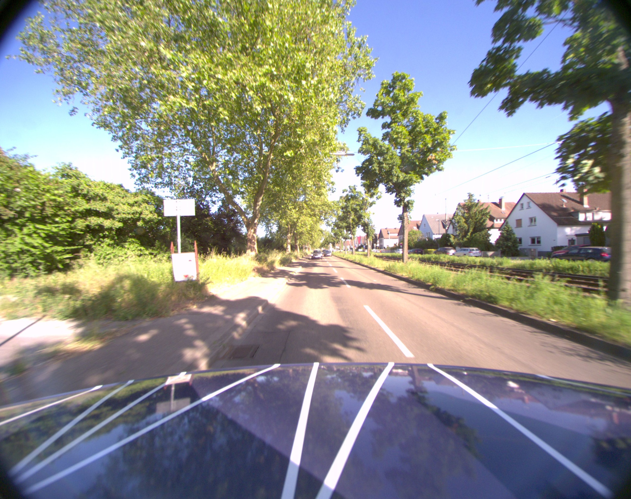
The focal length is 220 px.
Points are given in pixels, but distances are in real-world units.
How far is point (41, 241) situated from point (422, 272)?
1477cm

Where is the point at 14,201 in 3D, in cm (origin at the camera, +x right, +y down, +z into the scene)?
(-893, -148, 654)

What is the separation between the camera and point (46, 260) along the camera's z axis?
788cm

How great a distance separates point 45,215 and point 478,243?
1728 inches

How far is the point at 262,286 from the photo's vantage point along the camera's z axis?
9780 millimetres

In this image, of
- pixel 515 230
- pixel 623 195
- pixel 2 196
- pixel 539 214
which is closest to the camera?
pixel 623 195

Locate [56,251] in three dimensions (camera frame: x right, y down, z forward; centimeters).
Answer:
(-943, -3, 802)

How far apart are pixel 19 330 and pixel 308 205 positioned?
35237mm

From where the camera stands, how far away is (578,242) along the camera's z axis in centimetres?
2528

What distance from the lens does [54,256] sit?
27.0 ft

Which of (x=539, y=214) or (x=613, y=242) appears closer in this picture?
(x=613, y=242)

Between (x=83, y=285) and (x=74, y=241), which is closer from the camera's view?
(x=83, y=285)

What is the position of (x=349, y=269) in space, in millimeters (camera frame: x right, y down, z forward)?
(2682, 1398, 18239)

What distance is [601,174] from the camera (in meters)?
4.20

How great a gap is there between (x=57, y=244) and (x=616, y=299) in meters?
15.8

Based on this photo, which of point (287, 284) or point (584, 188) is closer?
point (584, 188)

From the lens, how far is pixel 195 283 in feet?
21.7

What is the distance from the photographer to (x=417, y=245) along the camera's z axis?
5550cm

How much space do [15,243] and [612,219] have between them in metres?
15.3

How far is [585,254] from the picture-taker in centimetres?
1717

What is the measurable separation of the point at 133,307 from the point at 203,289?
5.87 feet

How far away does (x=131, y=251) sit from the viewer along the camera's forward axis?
39.3ft

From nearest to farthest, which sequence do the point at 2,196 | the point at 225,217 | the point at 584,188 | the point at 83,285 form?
the point at 584,188 < the point at 83,285 < the point at 2,196 < the point at 225,217
